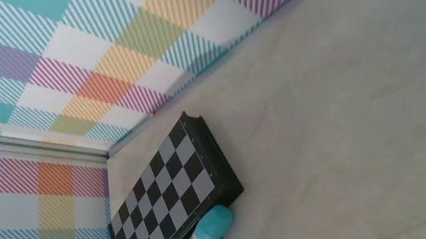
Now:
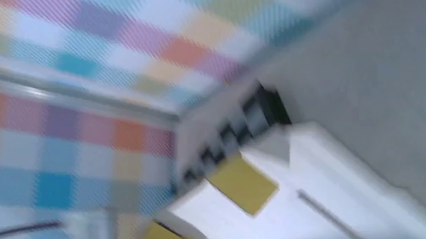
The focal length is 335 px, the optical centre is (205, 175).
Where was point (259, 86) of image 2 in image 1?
[185, 116]
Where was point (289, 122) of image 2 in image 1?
[219, 149]
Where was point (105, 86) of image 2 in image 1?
[23, 129]
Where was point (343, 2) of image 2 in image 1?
[251, 31]
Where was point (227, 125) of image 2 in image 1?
[160, 159]
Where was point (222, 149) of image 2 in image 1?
[155, 181]
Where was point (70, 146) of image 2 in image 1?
out of view
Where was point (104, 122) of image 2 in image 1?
[26, 168]
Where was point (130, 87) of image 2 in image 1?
[51, 128]
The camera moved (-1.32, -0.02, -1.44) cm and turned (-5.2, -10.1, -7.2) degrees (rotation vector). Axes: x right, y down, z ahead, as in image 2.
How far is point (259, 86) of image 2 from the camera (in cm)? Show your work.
Same point in image 1: (185, 116)
Lens distortion: small
Corrected for the turn = (185, 116) rotated by (5.2, 10.1, 7.2) degrees = (254, 85)
Disparity in x = 254 - 259 = -5 px, too small to triangulate
Depth by eye ≈ 59.6 cm
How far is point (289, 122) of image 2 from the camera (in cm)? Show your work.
Same point in image 1: (219, 149)
Lens distortion: small
Corrected for the turn = (219, 149) rotated by (5.2, 10.1, 7.2) degrees = (285, 123)
Disparity in x = 285 - 289 = -4 px, too small to triangulate
Depth by eye ≈ 57.1 cm
